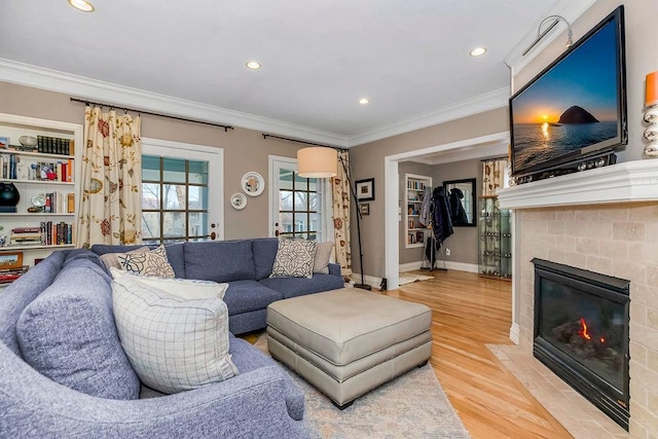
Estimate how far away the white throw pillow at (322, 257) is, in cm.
357.5
